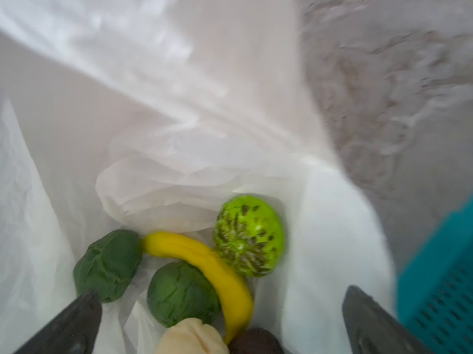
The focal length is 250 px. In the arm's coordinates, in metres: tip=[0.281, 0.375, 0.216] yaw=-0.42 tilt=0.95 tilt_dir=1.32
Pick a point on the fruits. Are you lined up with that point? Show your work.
Fruits: at (181, 294)
Going straight down, the gripper lands at: (262, 293)
Error right in the picture ≈ -0.070 m
Error up in the picture ≈ 0.000 m
Picture right, in the arm's axes = (cos(yaw), sin(yaw)) = (cos(-0.42), sin(-0.42)) = (0.913, -0.408)
Picture up, in the arm's axes = (-sin(yaw), cos(yaw)) = (0.408, 0.913)
Move = error right × picture right + error up × picture up = -0.070 × (0.913, -0.408) + 0.000 × (0.408, 0.913) = (-0.064, 0.029) m
New position = tip + move = (0.281, 0.375) + (-0.064, 0.029) = (0.217, 0.404) m
Length of the move = √((-0.064)² + 0.029²) = 0.070 m
Lined up (within 0.02 m)? 0.070 ≥ 0.02, so no
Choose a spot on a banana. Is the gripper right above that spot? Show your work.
Banana: at (207, 265)
Going straight down, the gripper lands at: (262, 293)
Error right in the picture ≈ -0.049 m
Error up in the picture ≈ 0.024 m
Picture right, in the arm's axes = (cos(yaw), sin(yaw)) = (cos(-0.42), sin(-0.42)) = (0.913, -0.408)
Picture up, in the arm's axes = (-sin(yaw), cos(yaw)) = (0.408, 0.913)
Move = error right × picture right + error up × picture up = -0.049 × (0.913, -0.408) + 0.024 × (0.408, 0.913) = (-0.035, 0.042) m
New position = tip + move = (0.281, 0.375) + (-0.035, 0.042) = (0.246, 0.417) m
Length of the move = √((-0.035)² + 0.042²) = 0.055 m
Lined up (within 0.02 m)? 0.055 ≥ 0.02, so no
